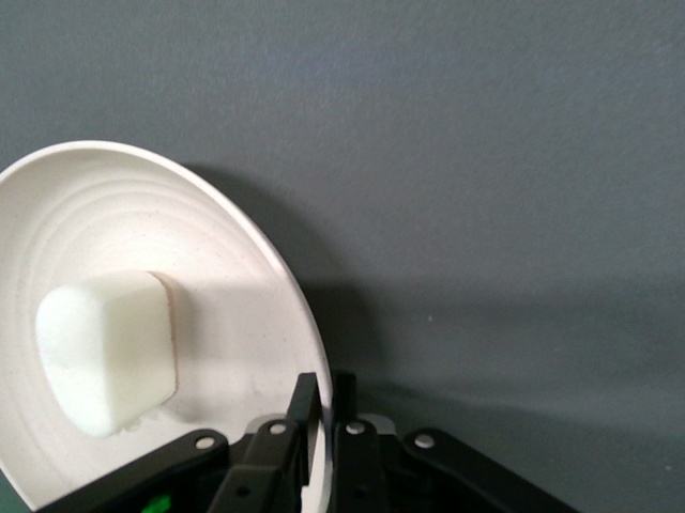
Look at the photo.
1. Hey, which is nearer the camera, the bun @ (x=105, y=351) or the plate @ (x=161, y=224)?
The bun is closest.
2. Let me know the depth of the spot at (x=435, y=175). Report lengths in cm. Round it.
It's 14cm away.
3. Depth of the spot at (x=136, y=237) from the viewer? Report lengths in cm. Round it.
The depth is 19cm.
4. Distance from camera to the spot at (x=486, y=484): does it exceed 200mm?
No
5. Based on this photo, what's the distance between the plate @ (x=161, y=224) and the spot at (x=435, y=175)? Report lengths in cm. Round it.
My estimate is 12cm.
